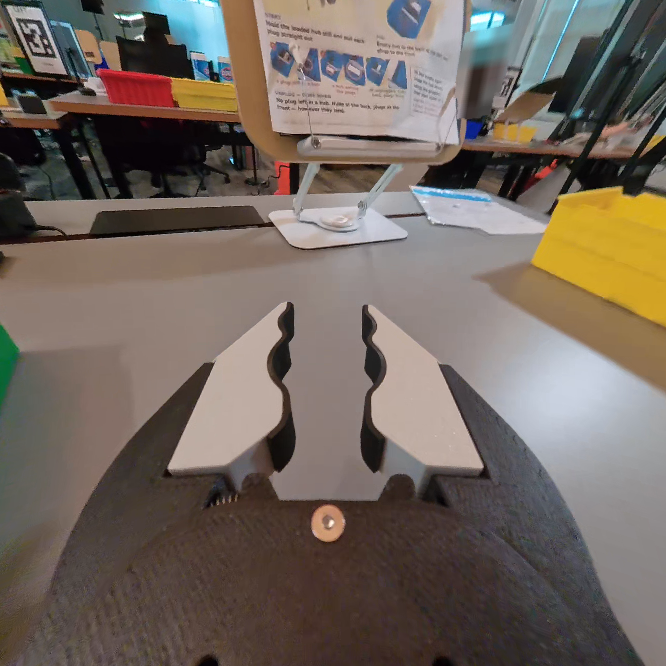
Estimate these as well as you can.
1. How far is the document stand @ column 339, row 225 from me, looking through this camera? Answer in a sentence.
The depth of the document stand @ column 339, row 225 is 48.9 cm.
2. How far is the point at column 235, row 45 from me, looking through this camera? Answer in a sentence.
The depth of the point at column 235, row 45 is 28.5 cm.
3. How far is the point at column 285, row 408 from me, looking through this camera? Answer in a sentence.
The depth of the point at column 285, row 408 is 7.7 cm.
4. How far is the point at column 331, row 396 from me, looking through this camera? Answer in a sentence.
The depth of the point at column 331, row 396 is 23.1 cm.
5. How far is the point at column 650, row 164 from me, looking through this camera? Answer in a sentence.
The depth of the point at column 650, row 164 is 267.0 cm.
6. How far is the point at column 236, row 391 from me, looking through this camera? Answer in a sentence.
The depth of the point at column 236, row 391 is 8.2 cm.
